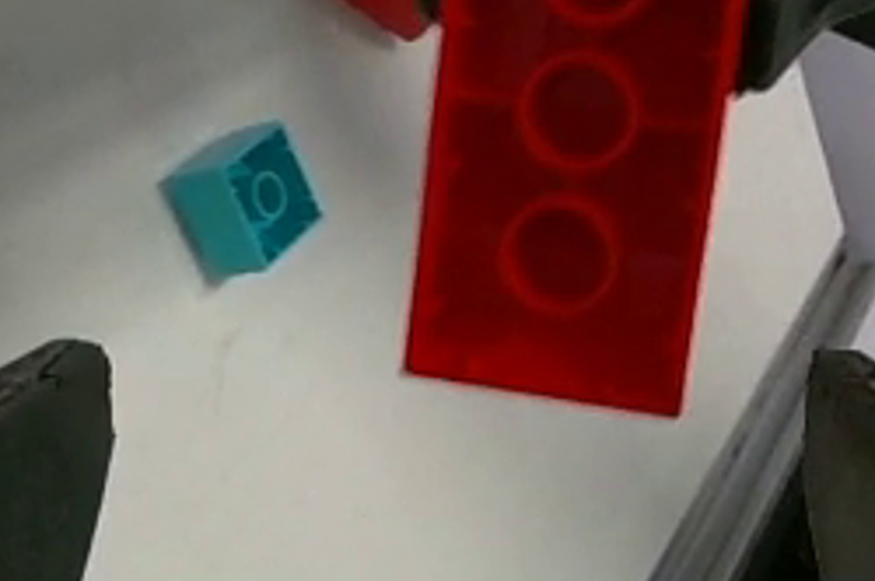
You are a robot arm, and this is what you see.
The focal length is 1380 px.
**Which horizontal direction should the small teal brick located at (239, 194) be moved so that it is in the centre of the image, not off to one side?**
right

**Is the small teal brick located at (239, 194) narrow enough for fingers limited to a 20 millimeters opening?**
No.

